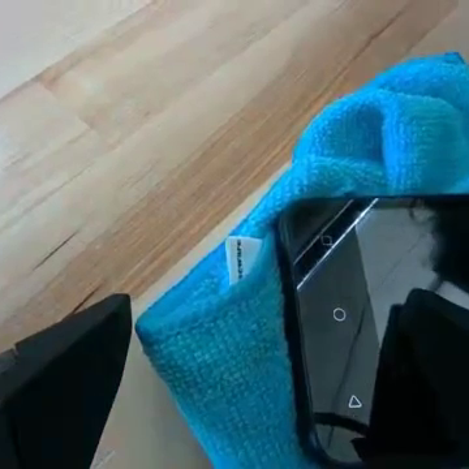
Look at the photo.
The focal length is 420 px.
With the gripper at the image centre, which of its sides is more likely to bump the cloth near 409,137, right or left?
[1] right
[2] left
[1]
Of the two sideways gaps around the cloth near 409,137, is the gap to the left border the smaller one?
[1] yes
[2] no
[2]
